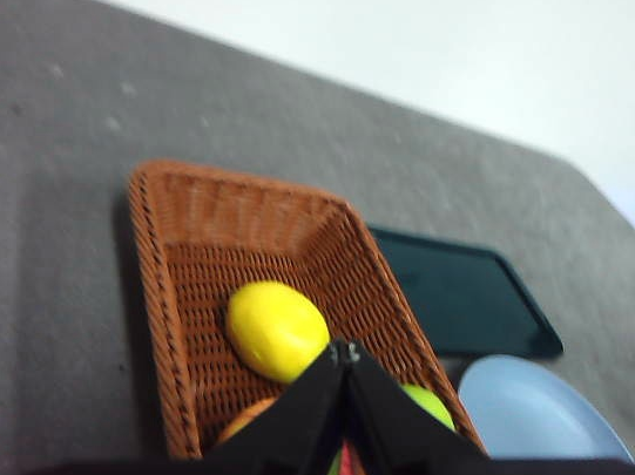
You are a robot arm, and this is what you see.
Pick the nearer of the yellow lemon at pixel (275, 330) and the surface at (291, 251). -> yellow lemon at pixel (275, 330)
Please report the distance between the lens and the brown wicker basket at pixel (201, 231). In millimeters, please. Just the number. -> 422
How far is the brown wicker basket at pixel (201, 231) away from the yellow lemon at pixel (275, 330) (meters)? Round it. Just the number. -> 0.13
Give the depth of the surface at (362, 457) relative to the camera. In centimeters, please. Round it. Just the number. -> 10
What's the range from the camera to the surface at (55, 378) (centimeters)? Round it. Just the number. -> 31
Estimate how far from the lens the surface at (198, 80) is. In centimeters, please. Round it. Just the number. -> 63
